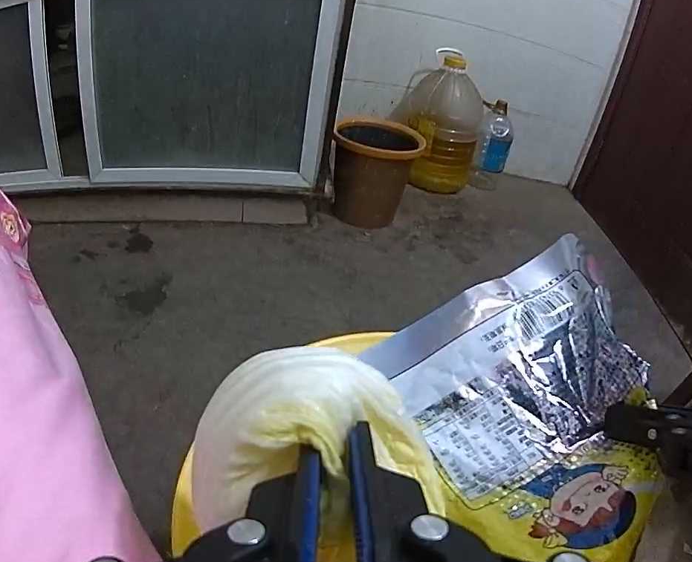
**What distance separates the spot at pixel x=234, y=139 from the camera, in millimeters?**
Approximately 1099 mm.

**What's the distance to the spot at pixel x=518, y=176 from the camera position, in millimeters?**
Approximately 1888 mm.

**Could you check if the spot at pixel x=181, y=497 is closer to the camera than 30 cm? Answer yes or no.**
Yes.

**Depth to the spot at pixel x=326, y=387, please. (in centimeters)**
Approximately 12.4 cm.

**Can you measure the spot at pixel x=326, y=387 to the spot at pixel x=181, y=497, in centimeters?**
Approximately 14.6 cm.

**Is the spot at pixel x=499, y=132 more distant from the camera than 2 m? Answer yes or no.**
No.

